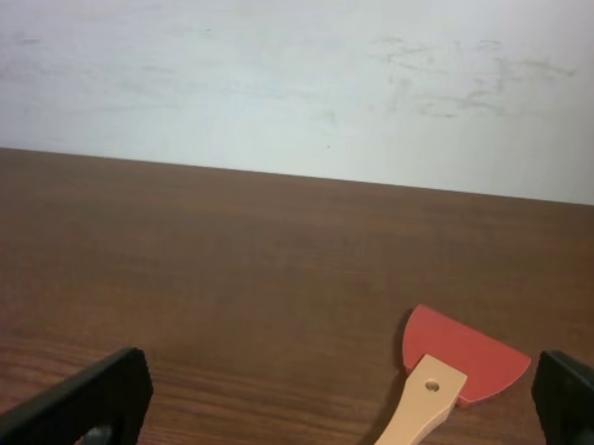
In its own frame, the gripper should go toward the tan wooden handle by 69 mm to the right and 152 mm down.
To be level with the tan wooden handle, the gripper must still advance 141 mm.
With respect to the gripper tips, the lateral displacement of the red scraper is 94 mm to the right.
